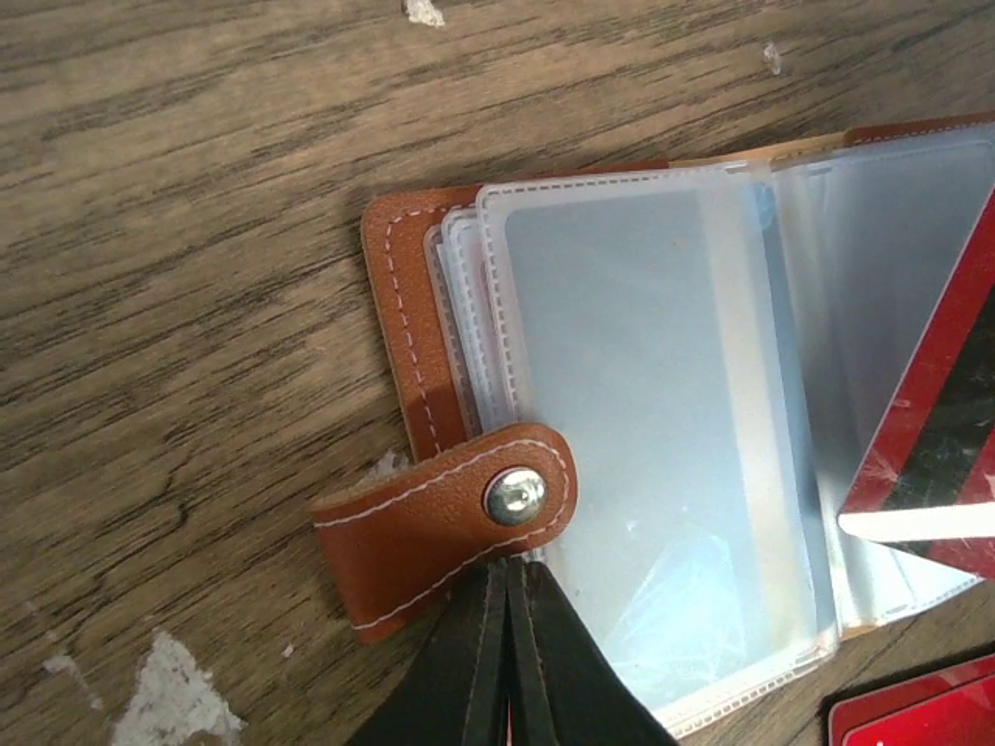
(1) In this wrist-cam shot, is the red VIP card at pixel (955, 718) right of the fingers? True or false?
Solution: true
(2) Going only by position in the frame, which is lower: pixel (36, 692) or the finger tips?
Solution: pixel (36, 692)
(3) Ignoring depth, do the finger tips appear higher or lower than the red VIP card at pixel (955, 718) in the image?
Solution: higher
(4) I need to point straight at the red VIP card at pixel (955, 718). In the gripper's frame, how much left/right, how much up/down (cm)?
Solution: right 10.6 centimeters and down 6.2 centimeters
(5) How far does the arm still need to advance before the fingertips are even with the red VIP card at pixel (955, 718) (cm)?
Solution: around 2.4 centimeters
